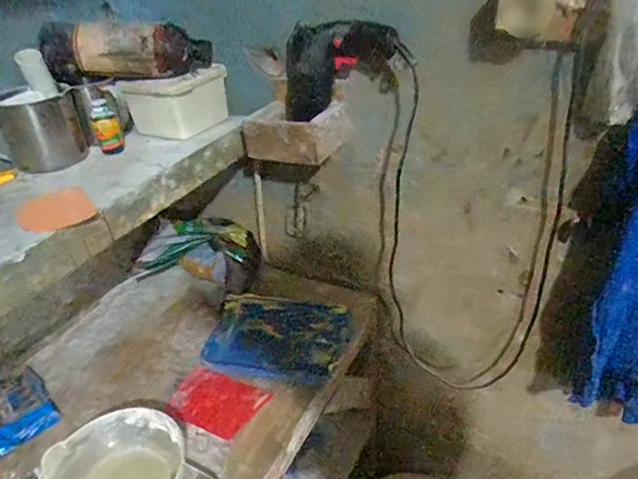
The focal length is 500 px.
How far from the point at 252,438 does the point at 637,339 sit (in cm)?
62.6

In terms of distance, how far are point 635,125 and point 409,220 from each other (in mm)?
351

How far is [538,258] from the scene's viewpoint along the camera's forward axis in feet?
2.61

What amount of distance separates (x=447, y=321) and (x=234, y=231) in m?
0.46

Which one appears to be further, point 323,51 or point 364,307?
point 364,307

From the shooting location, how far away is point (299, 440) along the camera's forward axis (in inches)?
30.09

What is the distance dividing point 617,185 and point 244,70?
2.100ft

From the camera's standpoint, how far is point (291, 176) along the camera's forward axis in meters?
0.94

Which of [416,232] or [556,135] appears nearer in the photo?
[556,135]

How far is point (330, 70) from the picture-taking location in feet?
2.58

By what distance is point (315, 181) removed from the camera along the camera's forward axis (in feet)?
3.04

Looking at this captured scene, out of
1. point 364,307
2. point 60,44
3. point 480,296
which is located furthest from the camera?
point 364,307

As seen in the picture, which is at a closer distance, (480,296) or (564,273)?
(564,273)

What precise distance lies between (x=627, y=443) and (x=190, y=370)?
2.631 ft

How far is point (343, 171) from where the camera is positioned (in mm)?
879

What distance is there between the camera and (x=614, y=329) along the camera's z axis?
804 millimetres

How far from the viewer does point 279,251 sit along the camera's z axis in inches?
41.10

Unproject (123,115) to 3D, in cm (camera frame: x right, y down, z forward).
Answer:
(-32.1, -20.3, 81.3)

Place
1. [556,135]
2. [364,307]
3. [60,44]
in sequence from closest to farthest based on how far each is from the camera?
[556,135] < [60,44] < [364,307]

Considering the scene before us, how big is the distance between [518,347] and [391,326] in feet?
0.80

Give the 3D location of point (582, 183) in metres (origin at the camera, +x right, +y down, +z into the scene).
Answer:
(0.376, -0.080, 0.707)

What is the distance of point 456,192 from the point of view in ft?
2.60

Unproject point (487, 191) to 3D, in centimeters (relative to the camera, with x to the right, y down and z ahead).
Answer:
(26.1, -7.5, 76.6)
